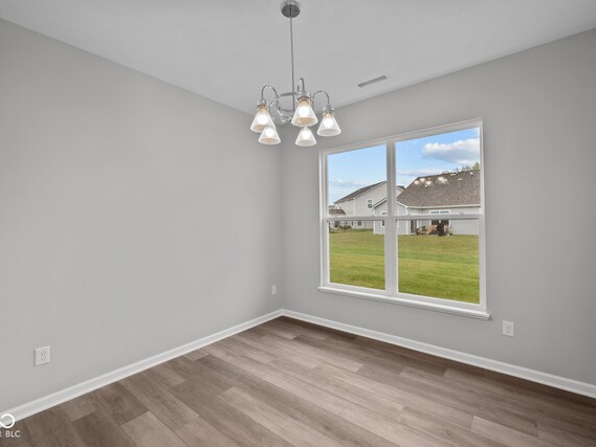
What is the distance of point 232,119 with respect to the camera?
11.1 feet

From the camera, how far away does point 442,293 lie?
2.87 m

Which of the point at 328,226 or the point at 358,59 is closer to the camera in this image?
the point at 358,59

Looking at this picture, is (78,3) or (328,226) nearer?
(78,3)

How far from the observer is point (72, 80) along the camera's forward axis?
225 centimetres

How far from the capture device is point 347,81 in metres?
2.81

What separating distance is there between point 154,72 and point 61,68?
0.69m

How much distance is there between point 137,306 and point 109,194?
1.00 meters

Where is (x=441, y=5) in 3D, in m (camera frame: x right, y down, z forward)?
(0.92, -1.39, 1.87)

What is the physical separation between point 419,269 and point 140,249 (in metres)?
2.70

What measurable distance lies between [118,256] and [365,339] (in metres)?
2.54

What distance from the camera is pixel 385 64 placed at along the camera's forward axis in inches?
99.4

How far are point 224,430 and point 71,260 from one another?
5.45 ft

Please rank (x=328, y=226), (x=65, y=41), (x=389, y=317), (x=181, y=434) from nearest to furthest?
(x=181, y=434) < (x=65, y=41) < (x=389, y=317) < (x=328, y=226)

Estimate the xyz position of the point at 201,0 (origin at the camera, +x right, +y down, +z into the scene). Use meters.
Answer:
(-0.59, -1.37, 1.80)

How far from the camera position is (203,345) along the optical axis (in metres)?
3.08

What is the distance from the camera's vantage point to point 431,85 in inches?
110

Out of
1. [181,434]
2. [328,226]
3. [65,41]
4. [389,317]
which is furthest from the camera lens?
[328,226]

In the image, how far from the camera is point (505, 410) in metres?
1.97

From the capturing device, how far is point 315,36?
2.14 meters

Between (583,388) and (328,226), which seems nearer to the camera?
(583,388)

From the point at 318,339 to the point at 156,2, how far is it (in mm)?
3181

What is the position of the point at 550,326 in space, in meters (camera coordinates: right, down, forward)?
(1.95, 0.79, 2.25)
